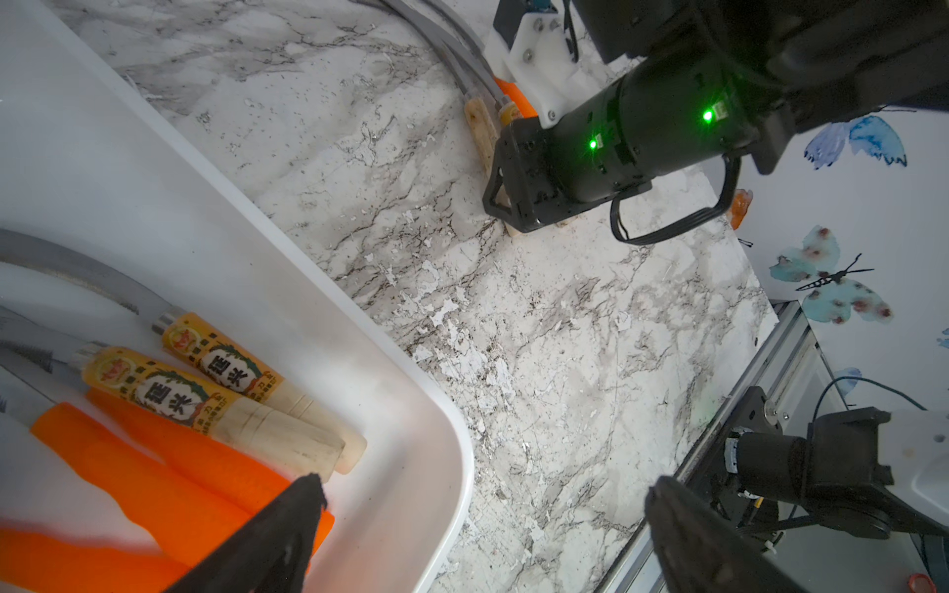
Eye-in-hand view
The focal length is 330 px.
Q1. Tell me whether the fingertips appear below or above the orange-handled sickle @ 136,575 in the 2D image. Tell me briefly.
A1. In the 2D image, the fingertips are above the orange-handled sickle @ 136,575.

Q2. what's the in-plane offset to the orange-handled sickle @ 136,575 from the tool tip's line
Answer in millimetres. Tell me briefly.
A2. 169 mm to the left and 99 mm down, roughly.

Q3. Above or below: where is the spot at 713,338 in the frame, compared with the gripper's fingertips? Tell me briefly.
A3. The spot at 713,338 appears above the gripper's fingertips in the frame.

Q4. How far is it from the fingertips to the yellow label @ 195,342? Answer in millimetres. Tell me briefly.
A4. That's about 186 mm.

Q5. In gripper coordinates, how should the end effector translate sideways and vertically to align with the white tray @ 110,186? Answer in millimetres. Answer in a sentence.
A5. The gripper should go 223 mm to the left and 55 mm up.

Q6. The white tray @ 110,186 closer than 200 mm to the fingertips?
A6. No.

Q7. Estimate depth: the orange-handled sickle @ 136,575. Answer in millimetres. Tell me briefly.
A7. Maybe 163 mm.

